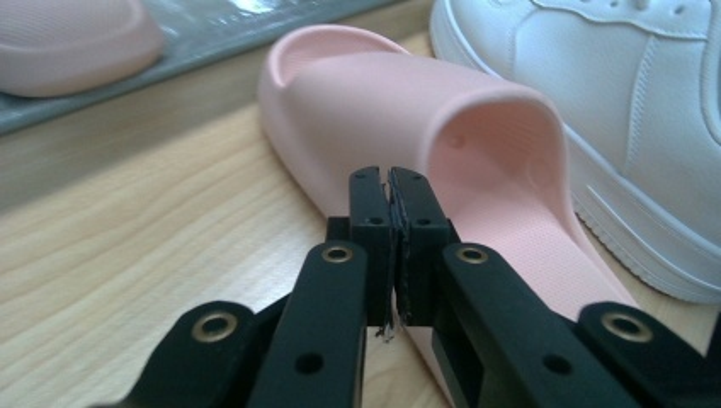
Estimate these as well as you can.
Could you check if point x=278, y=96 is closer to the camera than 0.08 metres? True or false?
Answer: false
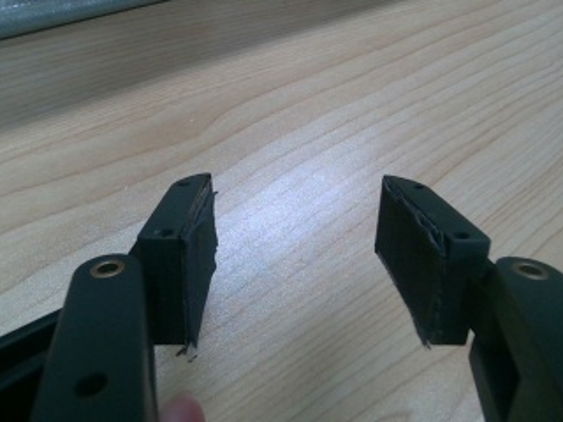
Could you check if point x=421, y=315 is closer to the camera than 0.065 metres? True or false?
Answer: false
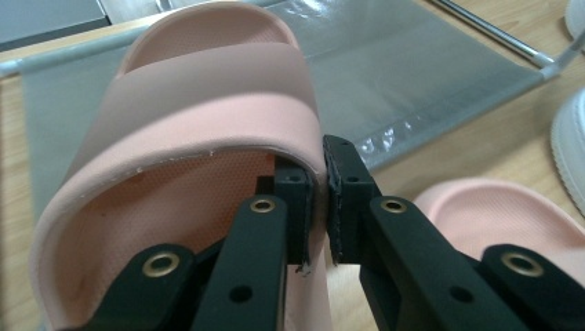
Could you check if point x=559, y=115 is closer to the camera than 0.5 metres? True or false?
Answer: true
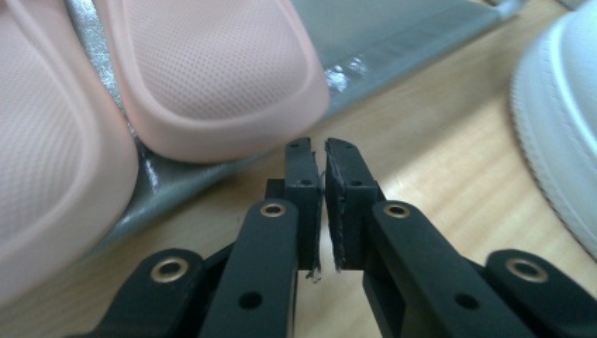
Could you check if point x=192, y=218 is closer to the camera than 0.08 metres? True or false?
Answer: false
